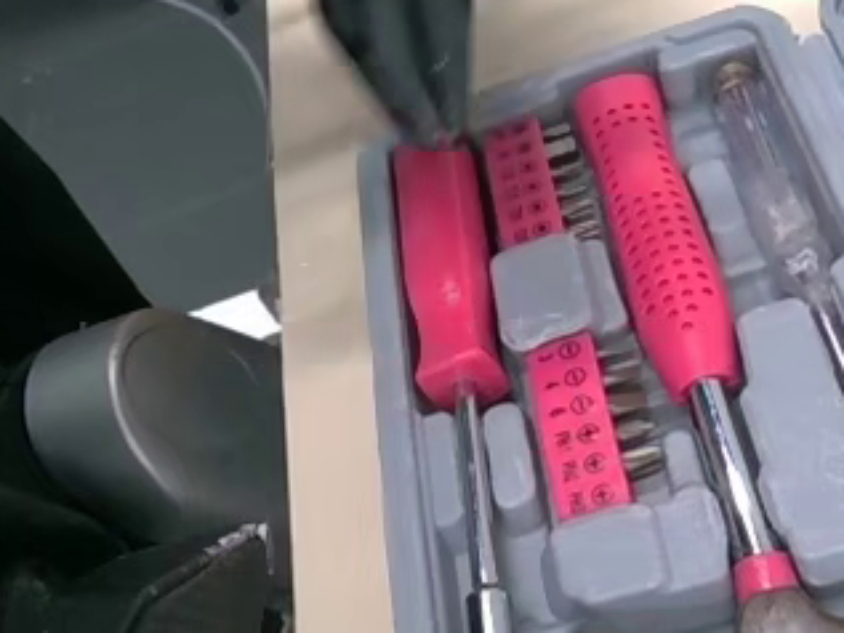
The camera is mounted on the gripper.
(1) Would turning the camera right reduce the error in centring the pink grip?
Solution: yes
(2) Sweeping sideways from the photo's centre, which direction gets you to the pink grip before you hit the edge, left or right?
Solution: right
